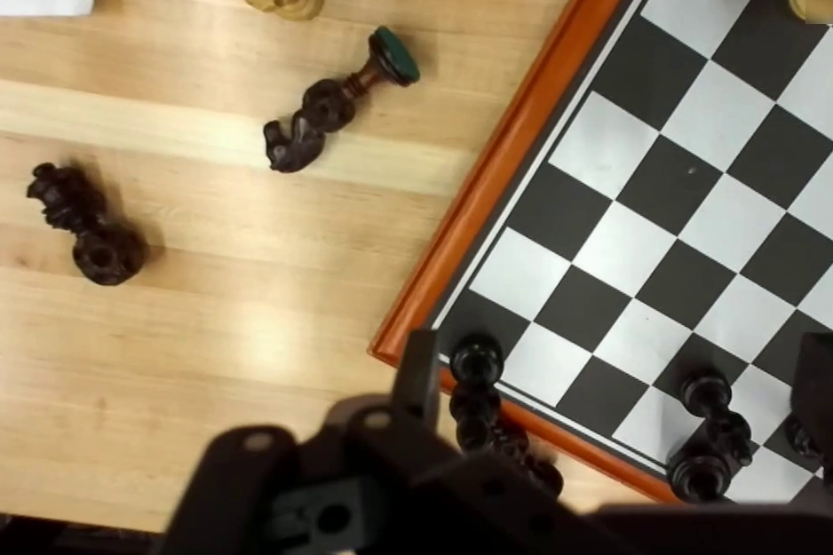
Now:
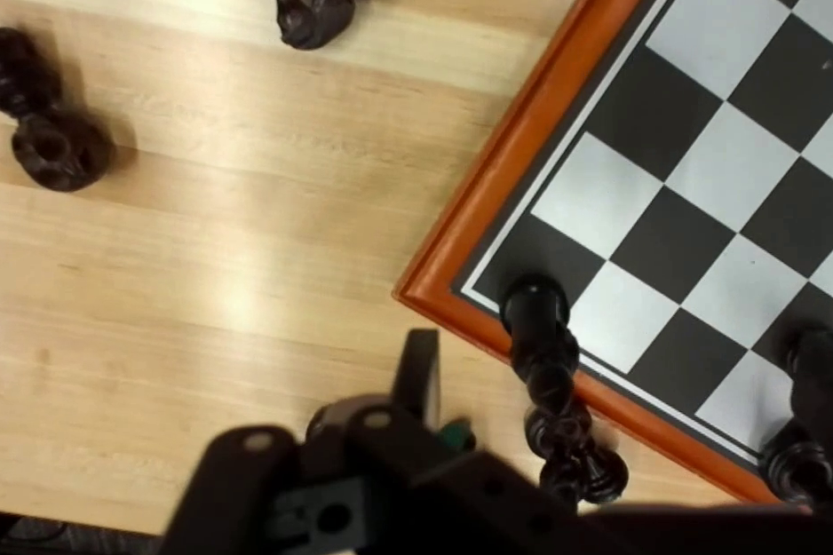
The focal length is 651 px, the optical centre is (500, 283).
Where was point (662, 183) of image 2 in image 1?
[570, 262]
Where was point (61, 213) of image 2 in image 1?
[109, 296]
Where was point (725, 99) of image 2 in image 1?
[614, 199]
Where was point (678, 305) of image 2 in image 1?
[591, 354]
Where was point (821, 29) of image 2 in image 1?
[684, 145]
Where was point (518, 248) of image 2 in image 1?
[462, 315]
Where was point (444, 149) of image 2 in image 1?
[402, 238]
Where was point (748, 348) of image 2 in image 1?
[649, 384]
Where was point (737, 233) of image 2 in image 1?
[633, 297]
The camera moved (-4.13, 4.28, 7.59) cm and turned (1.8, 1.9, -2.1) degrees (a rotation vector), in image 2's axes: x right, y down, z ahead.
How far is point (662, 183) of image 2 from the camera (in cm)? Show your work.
Same point in image 1: (570, 262)
Lens distortion: small
With the camera's turn undone = (570, 262) rotated by (-1.8, -1.9, 2.1) degrees = (549, 285)
Shift in x = 549 - 662 = -113 px
Pixels from centre = 549 - 500 = 49 px
Depth = (focal length * move right - pixels from centre * move ahead) / shift = (651 * (-4.13) - 49 * 7.59) / (-113) = (-2688.63 - 371.91) / (-113) = -3060.54 / (-113) = 27.1 cm
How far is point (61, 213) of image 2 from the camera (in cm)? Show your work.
Same point in image 1: (109, 296)
Lens distortion: small
With the camera's turn undone = (109, 296) rotated by (-1.8, -1.9, 2.1) degrees = (78, 302)
Shift in y = 302 - 213 = 89 px
Pixels from centre = 302 - 283 = 19 px
Depth = (focal length * move down - pixels from centre * move ahead) / shift = (651 * 4.28 - 19 * 7.59) / 89 = (2786.28 - 144.21) / 89 = 2642.07 / 89 = 29.7 cm
